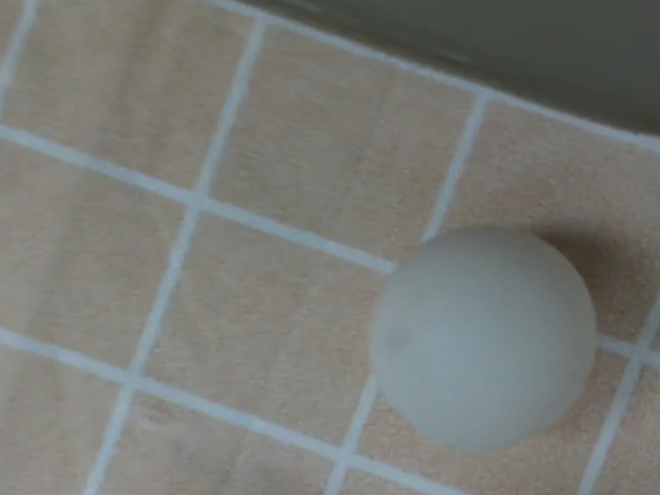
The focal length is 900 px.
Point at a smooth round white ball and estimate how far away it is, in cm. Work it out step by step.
Pixel: (484, 315)
Endpoints: (370, 339), (596, 339)
Span in pixels = 596 - 370 = 226 px
Actual span ≈ 4.2 cm
Depth = focal length * actual span / span in pixels = 900 * 4.2 / 226 = 16.7 cm
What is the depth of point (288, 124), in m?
0.182
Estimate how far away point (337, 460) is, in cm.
18.5
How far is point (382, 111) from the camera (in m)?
0.181
